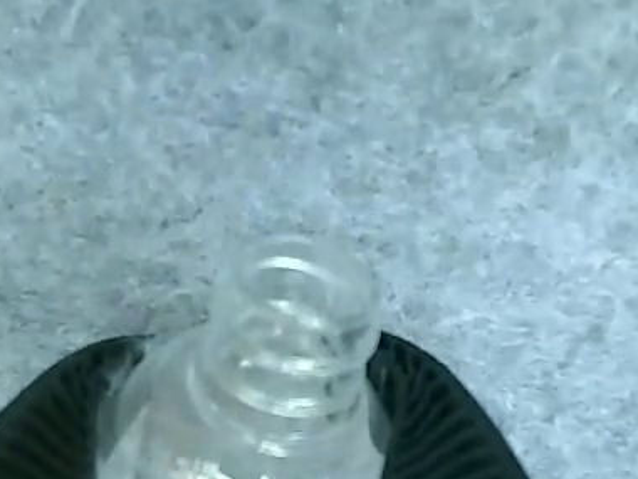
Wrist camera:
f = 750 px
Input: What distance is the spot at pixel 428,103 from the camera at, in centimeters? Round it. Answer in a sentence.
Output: The range from the camera to the spot at pixel 428,103 is 13 cm.
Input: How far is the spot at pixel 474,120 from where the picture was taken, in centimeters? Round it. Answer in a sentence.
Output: Seen from the camera, the spot at pixel 474,120 lies at a depth of 13 cm.
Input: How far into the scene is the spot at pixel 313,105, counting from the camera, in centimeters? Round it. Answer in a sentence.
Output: From where the picture was taken, the spot at pixel 313,105 is about 13 cm away.
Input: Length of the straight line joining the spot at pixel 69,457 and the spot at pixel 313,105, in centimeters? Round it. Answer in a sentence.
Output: In the real scene, the spot at pixel 69,457 and the spot at pixel 313,105 are separated by 7 cm, point to point.
